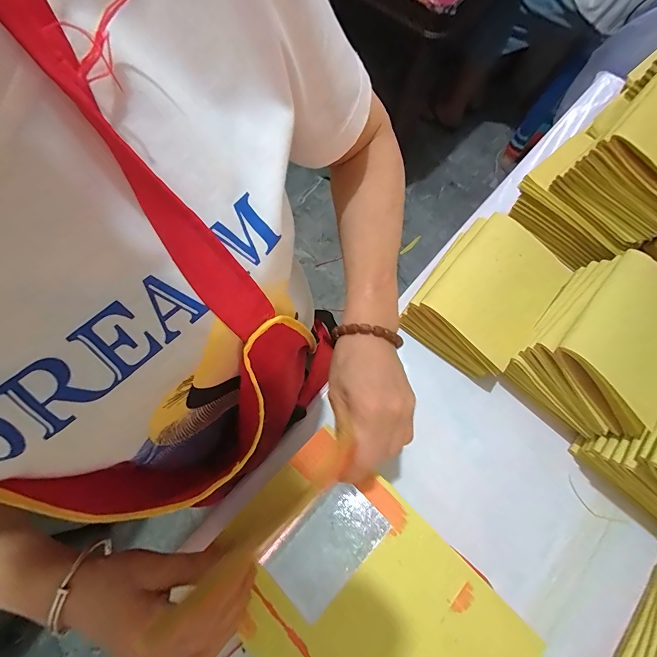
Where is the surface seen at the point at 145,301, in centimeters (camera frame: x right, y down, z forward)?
(-8.3, -1.2, 16.2)

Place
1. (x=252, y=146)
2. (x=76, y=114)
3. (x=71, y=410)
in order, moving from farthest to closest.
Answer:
(x=252, y=146)
(x=71, y=410)
(x=76, y=114)

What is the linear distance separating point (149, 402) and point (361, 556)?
21.3 cm

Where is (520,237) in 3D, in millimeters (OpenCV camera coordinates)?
(228, -108, 424)

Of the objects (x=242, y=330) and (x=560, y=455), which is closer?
(x=242, y=330)

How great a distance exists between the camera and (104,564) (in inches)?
9.68

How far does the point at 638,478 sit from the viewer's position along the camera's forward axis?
34.2cm

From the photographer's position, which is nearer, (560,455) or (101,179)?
(101,179)

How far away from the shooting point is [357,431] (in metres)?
0.25

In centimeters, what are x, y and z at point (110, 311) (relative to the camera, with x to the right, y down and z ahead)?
(-9.6, -0.7, 15.7)

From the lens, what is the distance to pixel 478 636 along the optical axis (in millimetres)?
269

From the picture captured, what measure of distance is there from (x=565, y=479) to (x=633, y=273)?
24.3 cm

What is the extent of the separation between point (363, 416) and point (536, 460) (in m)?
0.28

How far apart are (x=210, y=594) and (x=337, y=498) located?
112 mm

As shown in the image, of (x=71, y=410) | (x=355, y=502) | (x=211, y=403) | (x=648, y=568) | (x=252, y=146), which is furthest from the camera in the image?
(x=648, y=568)

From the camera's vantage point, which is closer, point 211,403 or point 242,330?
point 242,330

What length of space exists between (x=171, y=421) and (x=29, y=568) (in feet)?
0.56

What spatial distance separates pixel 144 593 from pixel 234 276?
22.2cm

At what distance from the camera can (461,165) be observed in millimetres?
1700

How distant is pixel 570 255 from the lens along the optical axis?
0.47 m

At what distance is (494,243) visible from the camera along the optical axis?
0.43 meters

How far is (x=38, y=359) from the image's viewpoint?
0.15 metres

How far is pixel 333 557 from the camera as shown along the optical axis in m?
0.28
